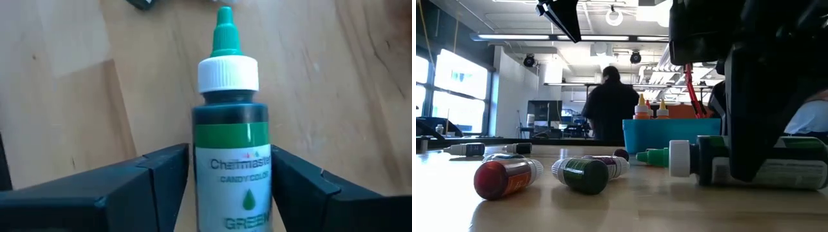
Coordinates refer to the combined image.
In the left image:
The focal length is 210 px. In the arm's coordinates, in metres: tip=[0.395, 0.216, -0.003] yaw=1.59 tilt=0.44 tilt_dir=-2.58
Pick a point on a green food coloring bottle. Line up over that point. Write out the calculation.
Green food coloring bottle: pixel (231, 155)
Spot straight below the gripper: (230, 151)
Offset right in the image ≈ 0.005 m
Offset up in the image ≈ 0.004 m
Image right, in the arm's axes = (cos(yaw), sin(yaw)) = (cos(1.59), sin(1.59)) = (-0.019, 1.000)
Image up, in the arm's axes = (-sin(yaw), cos(yaw)) = (-1.000, -0.019)
Move = offset right × image right + offset up × image up = 0.005 × (-0.019, 1.000) + 0.004 × (-1.000, -0.019) = (-0.004, 0.005) m
New position = tip + move = (0.395, 0.216) + (-0.004, 0.005) = (0.391, 0.221) m
Length of the move = √((-0.004)² + 0.005²) = 0.006 m
Lined up to begin with (within 0.02 m)? 0.006 < 0.02, so yes
